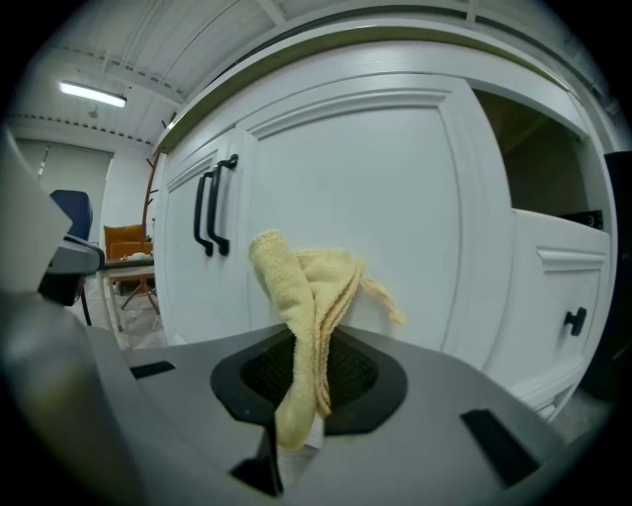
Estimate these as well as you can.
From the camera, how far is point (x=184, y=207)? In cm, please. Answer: 21.5 cm.
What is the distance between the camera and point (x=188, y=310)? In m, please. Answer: Estimated at 0.214 m.
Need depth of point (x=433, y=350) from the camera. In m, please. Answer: 0.088 m or so.
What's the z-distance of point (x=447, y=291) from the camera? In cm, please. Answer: It's roughly 8.7 cm from the lens.
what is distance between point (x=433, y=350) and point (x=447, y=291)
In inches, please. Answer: approx 2.0 in
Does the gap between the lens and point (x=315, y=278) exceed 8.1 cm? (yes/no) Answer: yes
